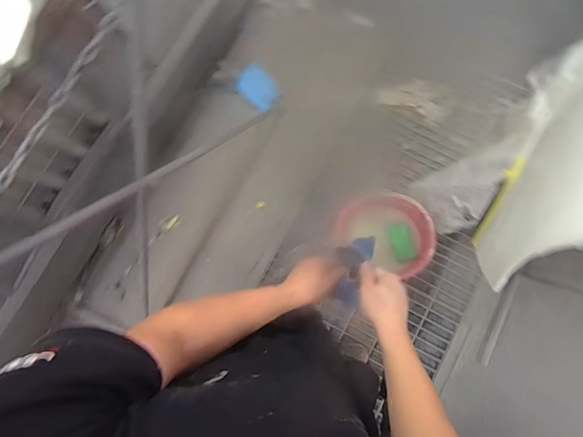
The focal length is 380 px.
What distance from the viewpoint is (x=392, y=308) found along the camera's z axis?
0.555 meters

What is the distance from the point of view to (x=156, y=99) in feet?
5.094

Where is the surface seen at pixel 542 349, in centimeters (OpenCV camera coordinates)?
(95.3, 49.8, 136.2)

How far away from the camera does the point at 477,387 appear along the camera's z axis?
1.379 meters

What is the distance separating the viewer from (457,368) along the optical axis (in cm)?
140.2

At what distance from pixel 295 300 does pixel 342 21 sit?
1.467 m

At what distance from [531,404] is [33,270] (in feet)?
6.046

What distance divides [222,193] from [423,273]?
917 millimetres

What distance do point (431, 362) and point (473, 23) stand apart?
4.287 ft

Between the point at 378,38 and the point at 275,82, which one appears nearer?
the point at 378,38

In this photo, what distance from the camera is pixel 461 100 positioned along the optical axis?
1.546 m

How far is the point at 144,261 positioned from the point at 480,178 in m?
1.122

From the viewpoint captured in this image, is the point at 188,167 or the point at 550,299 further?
the point at 188,167

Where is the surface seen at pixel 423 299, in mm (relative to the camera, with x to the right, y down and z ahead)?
(542, 333, 1515)

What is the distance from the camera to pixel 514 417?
4.428 feet

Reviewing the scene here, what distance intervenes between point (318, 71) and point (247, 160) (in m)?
0.558

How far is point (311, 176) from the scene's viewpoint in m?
1.594

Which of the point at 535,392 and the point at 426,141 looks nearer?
the point at 535,392

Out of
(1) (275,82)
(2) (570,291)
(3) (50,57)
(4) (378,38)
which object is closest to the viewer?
(3) (50,57)

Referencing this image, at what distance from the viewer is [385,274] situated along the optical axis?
2.021ft

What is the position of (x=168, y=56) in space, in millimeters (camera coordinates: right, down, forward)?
(-465, -619, 1502)

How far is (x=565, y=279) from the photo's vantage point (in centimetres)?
134.2

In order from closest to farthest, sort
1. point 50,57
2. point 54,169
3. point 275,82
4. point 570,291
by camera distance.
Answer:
1. point 50,57
2. point 54,169
3. point 570,291
4. point 275,82
